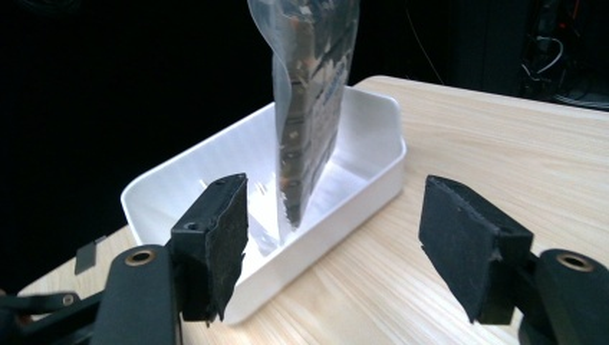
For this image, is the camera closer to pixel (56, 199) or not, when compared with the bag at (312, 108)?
No.
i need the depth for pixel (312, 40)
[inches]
It's roughly 6 inches from the lens.
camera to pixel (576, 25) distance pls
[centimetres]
Around 128 centimetres.
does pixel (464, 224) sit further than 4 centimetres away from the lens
Yes.
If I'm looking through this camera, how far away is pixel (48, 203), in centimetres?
I'd say 79 centimetres.
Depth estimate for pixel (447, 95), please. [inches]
Pixel (447, 95) sits about 17 inches away.
